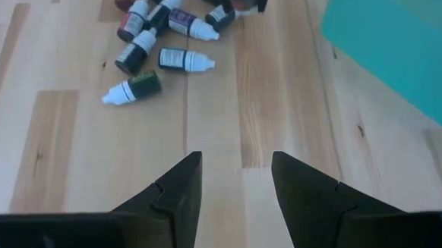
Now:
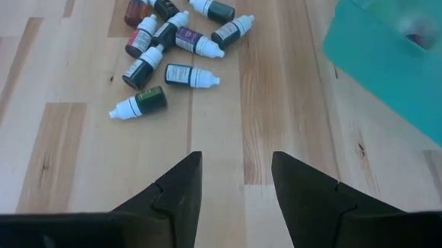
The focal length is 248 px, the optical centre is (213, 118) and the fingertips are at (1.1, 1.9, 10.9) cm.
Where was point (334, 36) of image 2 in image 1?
[332, 13]
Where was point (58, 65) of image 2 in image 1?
[48, 52]
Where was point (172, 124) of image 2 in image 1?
[167, 108]
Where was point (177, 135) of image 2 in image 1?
[172, 121]
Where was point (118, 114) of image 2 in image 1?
[112, 99]
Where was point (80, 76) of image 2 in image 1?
[71, 63]
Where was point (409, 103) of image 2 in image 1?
[409, 81]
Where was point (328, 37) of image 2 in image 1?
[326, 15]
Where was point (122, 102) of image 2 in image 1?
[115, 87]
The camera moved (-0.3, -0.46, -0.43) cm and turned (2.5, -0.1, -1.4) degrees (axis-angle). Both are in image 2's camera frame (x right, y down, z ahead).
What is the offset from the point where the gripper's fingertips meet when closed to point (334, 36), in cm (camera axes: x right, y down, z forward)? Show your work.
Same point in image 1: (332, 13)
Lens distortion: small
Corrected for the turn = (332, 13) rotated by (-2.5, 0.1, 1.4) degrees = (333, 28)
Shift in y = 28 − 36 = -8 px, too small to triangulate
Depth by eye ≈ 21.9 cm
Right of the camera = (x − centre x) × depth / focal length = (334 − 213) × 21.9 / 248 = 10.7 cm
Down from the camera = (y − centre y) × depth / focal length = (36 − 118) × 21.9 / 248 = -7.2 cm
Offset = (right, down, depth) − fingertips = (10.7, -7.2, 21.9) − (1.1, 1.9, 10.9) = (9.6, -9.1, 11.0) cm
Would closing now pinch that exact spot? no
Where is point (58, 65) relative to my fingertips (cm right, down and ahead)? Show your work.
Same point in image 1: (48, 52)
Lens distortion: small
Corrected for the turn = (48, 52) rotated by (-2.5, 0.1, 1.4) degrees = (52, 60)
Shift in x = 52 − 58 = -6 px, too small to triangulate
Depth by eye ≈ 23.8 cm
Right of the camera ≈ -15.1 cm
Down from the camera ≈ -5.1 cm
Offset = (right, down, depth) − fingertips = (-15.1, -5.1, 23.8) − (1.1, 1.9, 10.9) = (-16.2, -7.0, 12.9) cm
Would closing now pinch that exact spot? no
